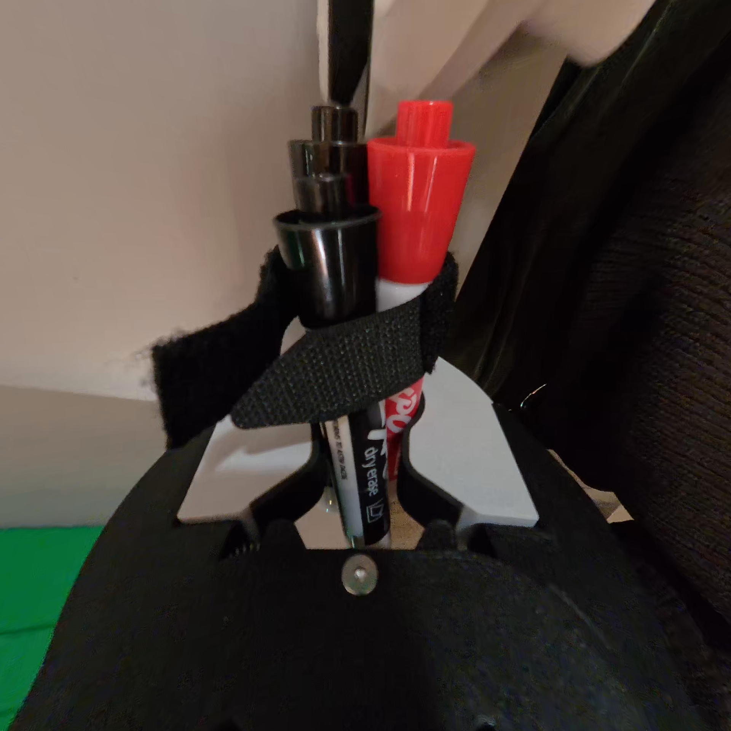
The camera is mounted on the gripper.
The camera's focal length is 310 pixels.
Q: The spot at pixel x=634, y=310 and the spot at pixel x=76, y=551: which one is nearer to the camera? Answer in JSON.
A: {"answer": "spot at pixel x=76, y=551"}
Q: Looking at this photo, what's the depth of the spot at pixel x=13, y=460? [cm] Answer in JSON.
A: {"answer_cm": 14.2}
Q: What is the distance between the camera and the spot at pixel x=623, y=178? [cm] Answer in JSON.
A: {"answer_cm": 19.5}
